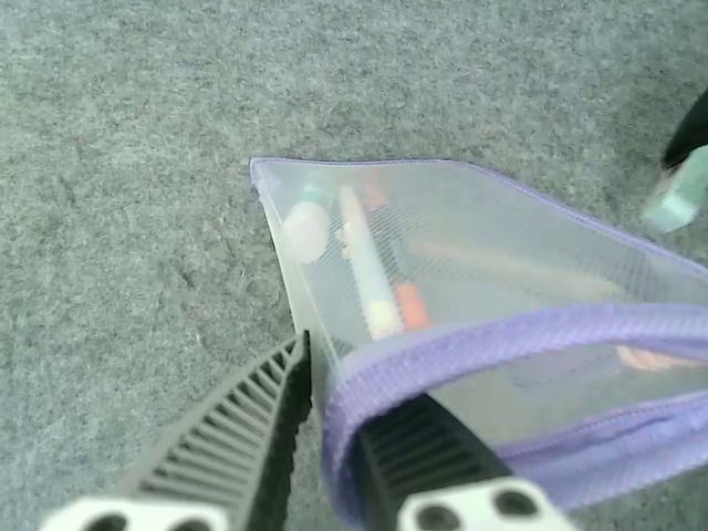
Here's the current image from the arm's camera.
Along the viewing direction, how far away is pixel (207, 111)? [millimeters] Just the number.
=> 286
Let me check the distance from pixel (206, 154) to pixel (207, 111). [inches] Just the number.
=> 1.0
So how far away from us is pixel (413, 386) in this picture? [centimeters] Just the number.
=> 10.0
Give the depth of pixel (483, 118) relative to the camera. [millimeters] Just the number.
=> 316
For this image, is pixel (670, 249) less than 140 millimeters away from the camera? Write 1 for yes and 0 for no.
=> 0
